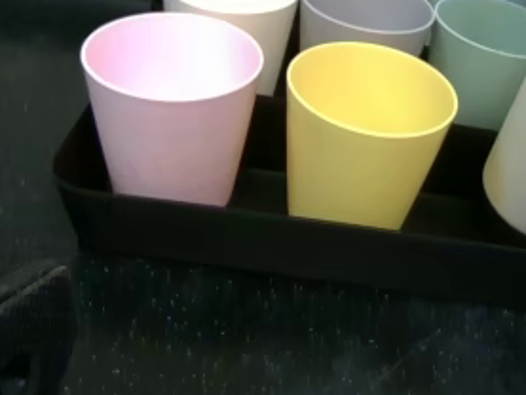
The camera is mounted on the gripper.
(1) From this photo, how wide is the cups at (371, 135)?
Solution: 2.7 inches
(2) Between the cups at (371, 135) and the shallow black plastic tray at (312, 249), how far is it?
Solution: 2.5 inches
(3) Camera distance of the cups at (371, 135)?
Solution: 9.7 inches
